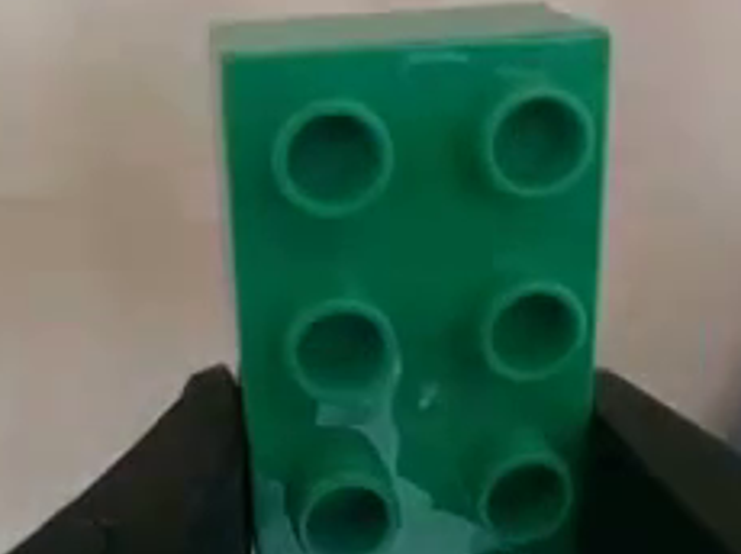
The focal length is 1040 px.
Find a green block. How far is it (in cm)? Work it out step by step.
Location: (420, 117)
Edge pixels: (241, 368), (592, 345)
Span in pixels = sqrt((592 - 241)^2 + (368 - 345)^2) = 352 px
Actual span: about 2.9 cm
Depth = focal length * actual span / span in pixels = 1040 * 2.9 / 352 = 8.6 cm
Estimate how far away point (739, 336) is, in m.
0.209
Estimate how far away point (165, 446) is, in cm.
8.6
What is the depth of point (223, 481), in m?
0.081
